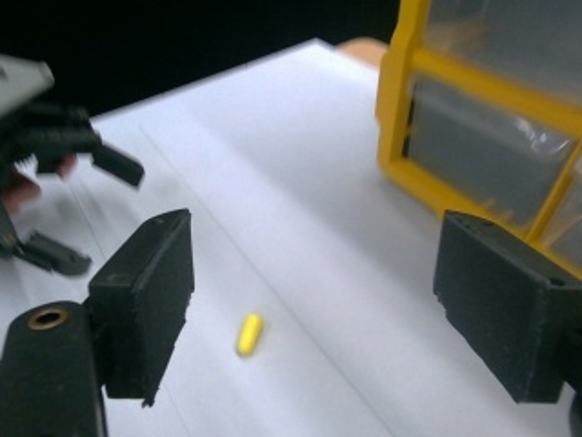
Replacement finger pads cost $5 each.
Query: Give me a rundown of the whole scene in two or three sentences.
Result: A white tabletop is seen from between two dark gripper jaws, with a small yellow capsule-shaped object lying on it. A yellow-framed structure with clear panels stands at the upper right, and part of another dark gripper-like device is at the left. The background beyond the table is mostly black.
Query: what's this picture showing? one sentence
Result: A gripper's view of a white table with a small yellow capsule-shaped object on it and a yellow-framed structure with clear panels behind.
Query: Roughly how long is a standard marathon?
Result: About 42.2 km
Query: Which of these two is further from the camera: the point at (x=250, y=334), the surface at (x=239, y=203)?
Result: surface at (x=239, y=203)
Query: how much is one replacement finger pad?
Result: $5 each
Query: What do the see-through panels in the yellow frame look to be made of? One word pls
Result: Plastic
